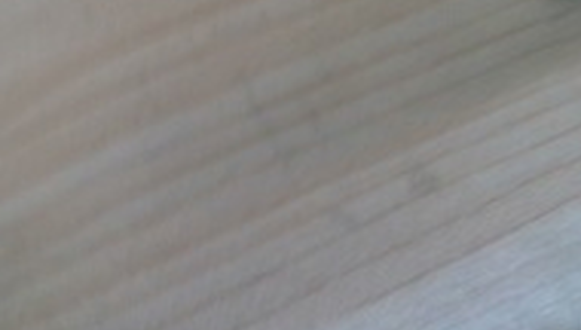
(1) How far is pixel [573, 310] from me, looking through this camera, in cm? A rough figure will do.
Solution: 11
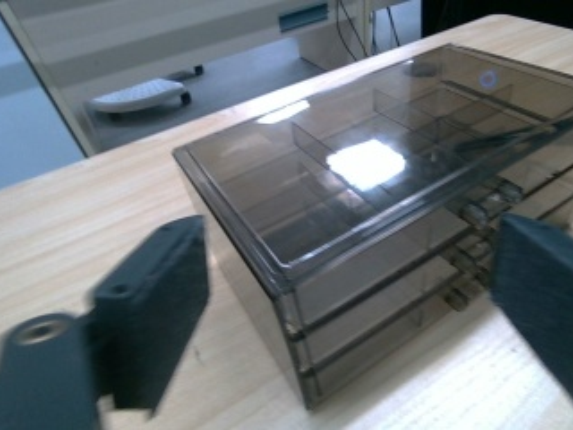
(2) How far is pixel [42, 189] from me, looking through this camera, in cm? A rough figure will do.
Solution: 41
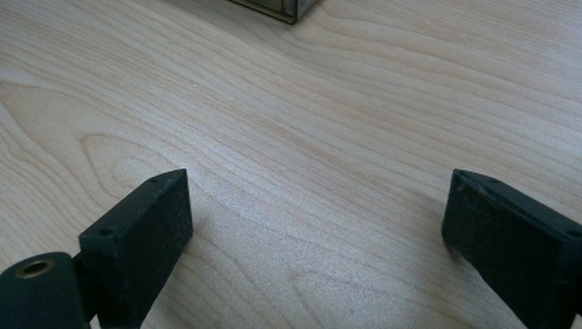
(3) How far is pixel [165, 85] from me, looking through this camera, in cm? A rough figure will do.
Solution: 13
